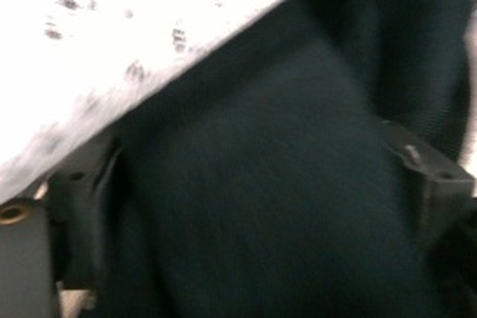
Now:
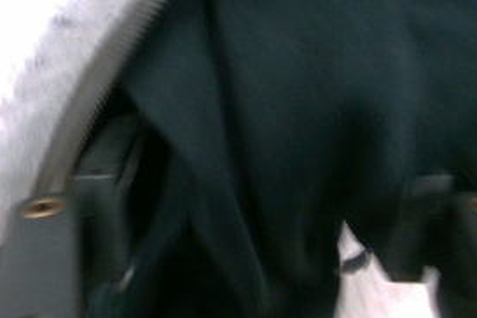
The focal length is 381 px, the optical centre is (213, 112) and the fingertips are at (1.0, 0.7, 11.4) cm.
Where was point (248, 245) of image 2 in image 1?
[197, 271]
